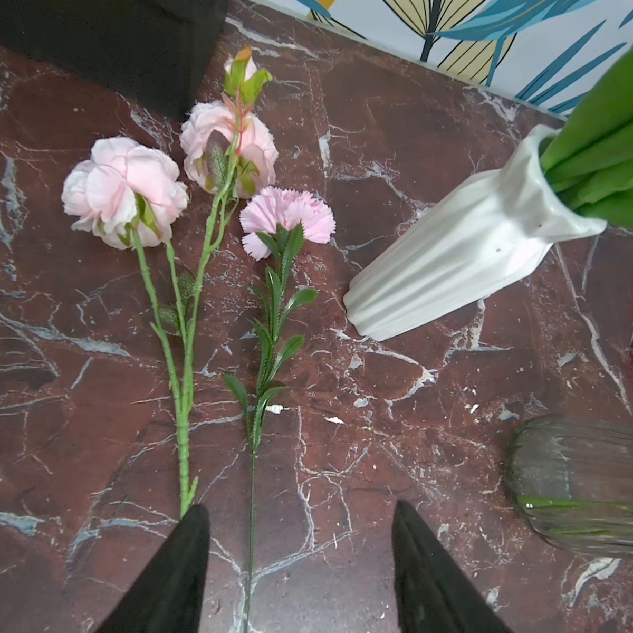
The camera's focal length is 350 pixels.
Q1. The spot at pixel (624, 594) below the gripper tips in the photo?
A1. Yes.

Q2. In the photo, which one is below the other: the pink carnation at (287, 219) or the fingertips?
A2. The fingertips.

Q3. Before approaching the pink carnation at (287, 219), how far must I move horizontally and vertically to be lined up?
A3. 0.3 in left; 1.1 in up.

